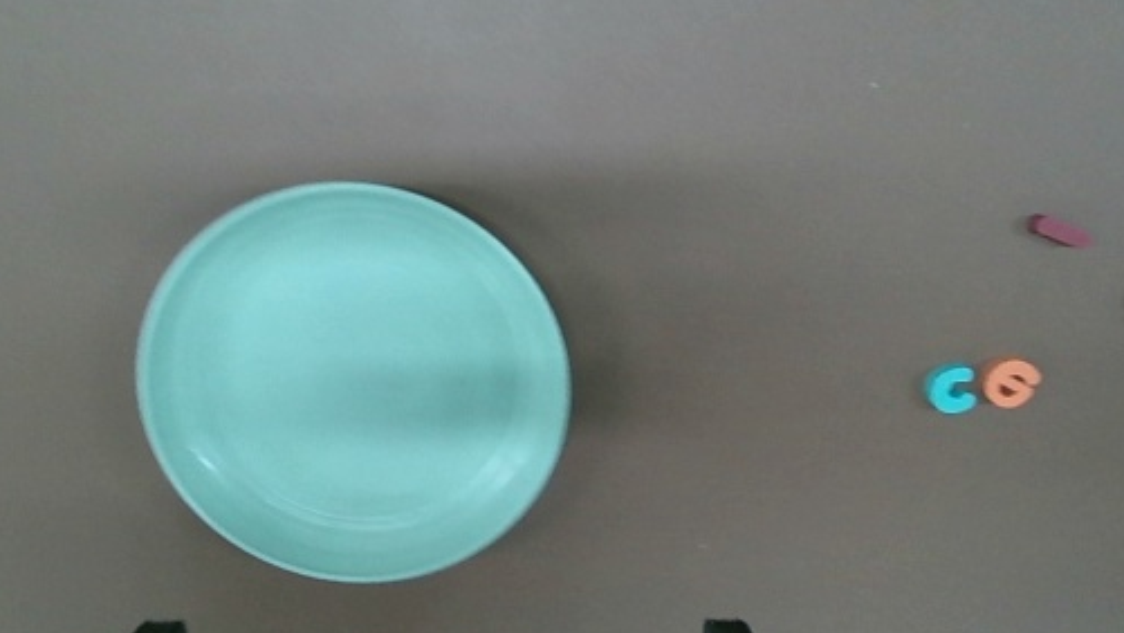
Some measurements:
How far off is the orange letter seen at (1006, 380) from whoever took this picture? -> 0.43 m
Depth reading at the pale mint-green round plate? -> 0.42 m
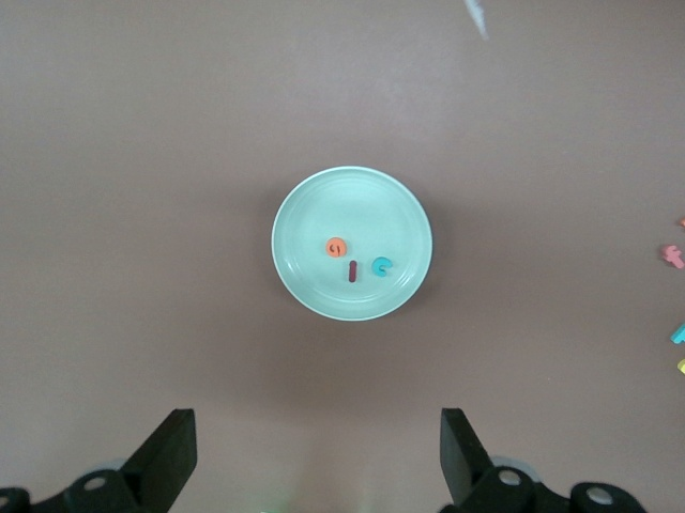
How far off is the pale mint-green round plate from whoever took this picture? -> 0.52 m
